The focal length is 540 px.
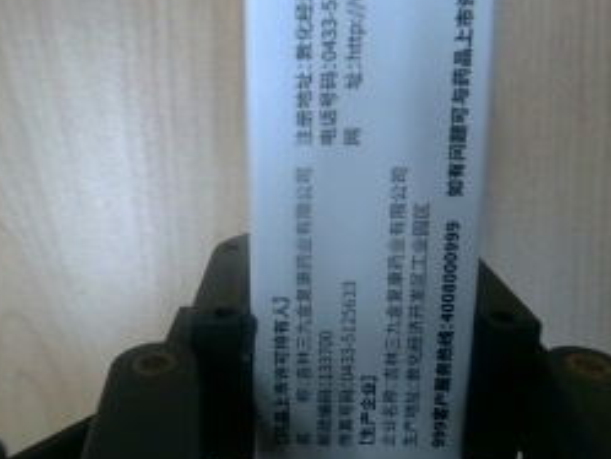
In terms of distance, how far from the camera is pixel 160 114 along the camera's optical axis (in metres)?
0.155

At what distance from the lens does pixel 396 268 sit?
70 millimetres

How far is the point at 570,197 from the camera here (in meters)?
0.163

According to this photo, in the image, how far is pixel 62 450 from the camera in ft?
0.217

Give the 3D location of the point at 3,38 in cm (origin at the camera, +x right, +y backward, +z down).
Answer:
(-8.6, -15.0, -5.4)

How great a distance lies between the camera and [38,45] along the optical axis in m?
0.151

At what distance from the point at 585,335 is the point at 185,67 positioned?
148 mm

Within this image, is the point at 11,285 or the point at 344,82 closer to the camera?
the point at 344,82

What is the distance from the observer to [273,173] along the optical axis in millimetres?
68

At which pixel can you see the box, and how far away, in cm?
[369,207], 6.9 cm

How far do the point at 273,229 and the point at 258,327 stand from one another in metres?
0.014

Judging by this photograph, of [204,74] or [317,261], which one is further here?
[204,74]

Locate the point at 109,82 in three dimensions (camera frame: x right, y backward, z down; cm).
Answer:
(-5.7, -15.3, -4.2)

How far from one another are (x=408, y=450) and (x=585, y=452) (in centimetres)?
2.4

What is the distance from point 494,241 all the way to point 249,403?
113mm

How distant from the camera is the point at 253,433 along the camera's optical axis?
7.7cm

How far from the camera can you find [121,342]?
17.0 centimetres
